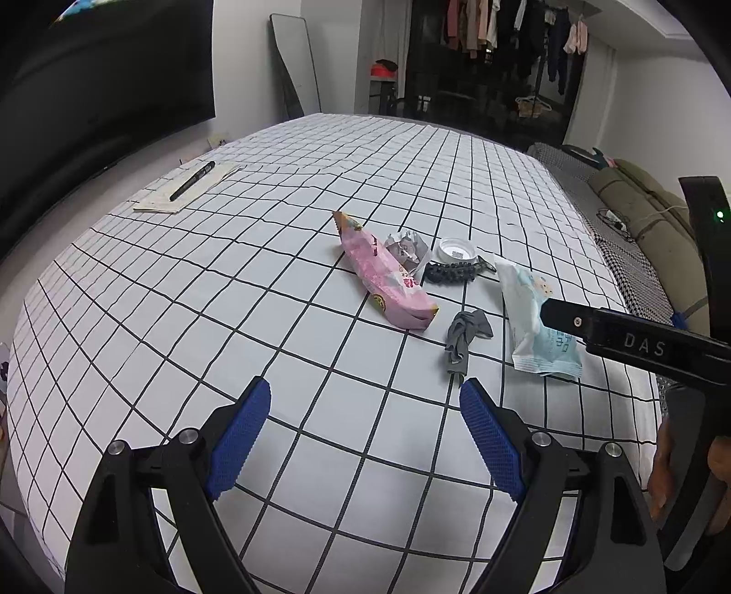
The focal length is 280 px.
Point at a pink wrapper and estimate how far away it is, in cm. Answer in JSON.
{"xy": [386, 274], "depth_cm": 21.4}
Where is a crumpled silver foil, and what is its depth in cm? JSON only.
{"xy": [406, 248], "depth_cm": 23.0}
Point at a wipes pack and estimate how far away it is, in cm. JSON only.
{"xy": [530, 315], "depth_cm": 18.1}
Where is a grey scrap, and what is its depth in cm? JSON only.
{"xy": [466, 338], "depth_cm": 19.0}
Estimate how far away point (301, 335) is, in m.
0.196
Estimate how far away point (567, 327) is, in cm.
13.3
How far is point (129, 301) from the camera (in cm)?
20.1
